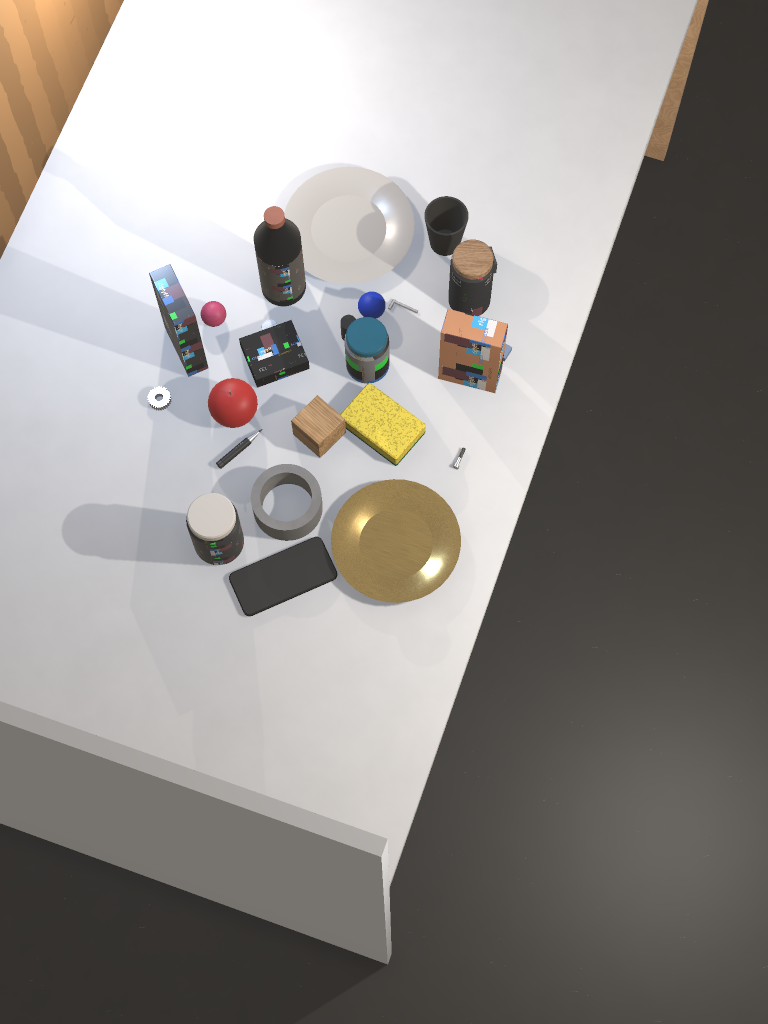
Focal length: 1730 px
Measure the phone for me, longest side. Tell me briefly. -> It's about 0.15 m long.
To grasp the phone, what opening width is needed? Tell me briefly. -> roughly 0.07 m
will need to grip the box @ (x=274, y=353), how wide is it
Tell me briefly. -> Best guess: 0.09 m.
